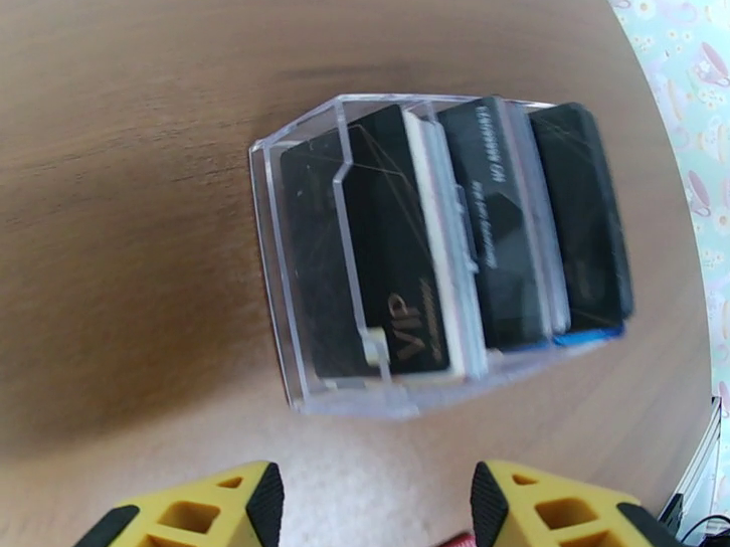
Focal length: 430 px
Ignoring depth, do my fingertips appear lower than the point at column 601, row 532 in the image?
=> No.
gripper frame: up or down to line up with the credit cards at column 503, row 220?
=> It's up in the gripper's frame.
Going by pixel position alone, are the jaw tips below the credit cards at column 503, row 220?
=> Yes.
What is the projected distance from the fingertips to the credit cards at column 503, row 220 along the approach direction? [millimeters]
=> 67 millimeters forward.
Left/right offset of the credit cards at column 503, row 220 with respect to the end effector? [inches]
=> Around 1.5 inches right.
